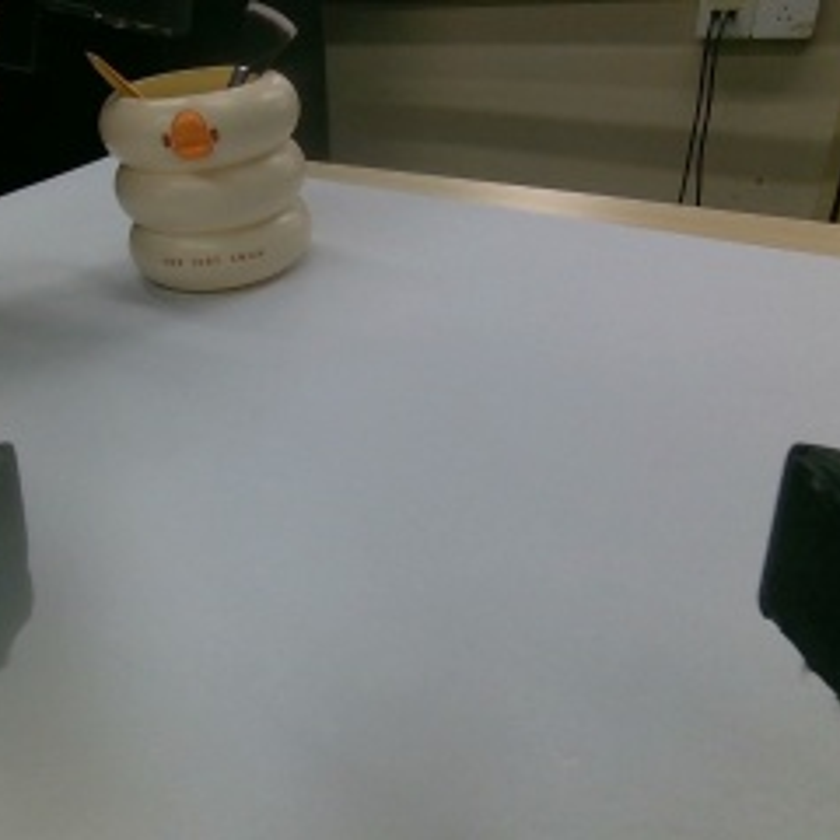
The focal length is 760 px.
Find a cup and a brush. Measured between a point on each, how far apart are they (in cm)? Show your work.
Cup: pixel (197, 134), depth ≈ 35.3 cm
Brush: pixel (257, 43), depth ≈ 39.3 cm
Difference in the image plane ≈ 6.7 cm
Depth difference = 39.3 - 35.3 = 4.0 cm
Distance = √(difference in the image plane² + depth difference²) = √(6.7² + 4.0²) = 7.8 cm
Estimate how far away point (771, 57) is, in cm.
123.0
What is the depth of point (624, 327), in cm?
33.2
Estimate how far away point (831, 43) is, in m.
1.18
